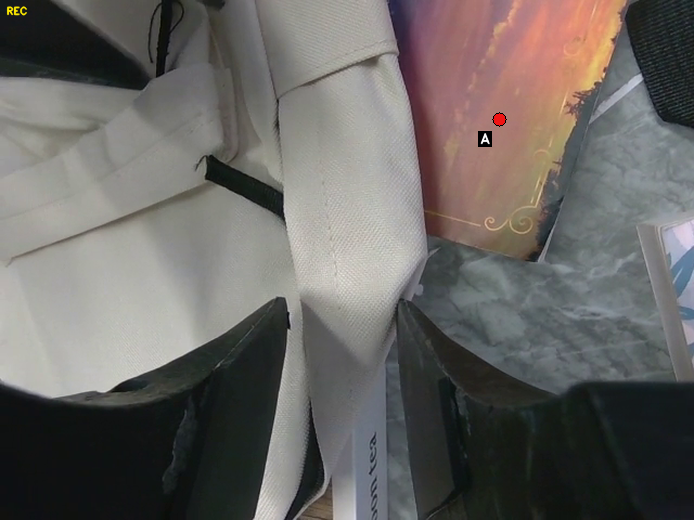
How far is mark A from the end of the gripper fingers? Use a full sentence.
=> Measured from the fingertips, mark A is 9.3 centimetres away.
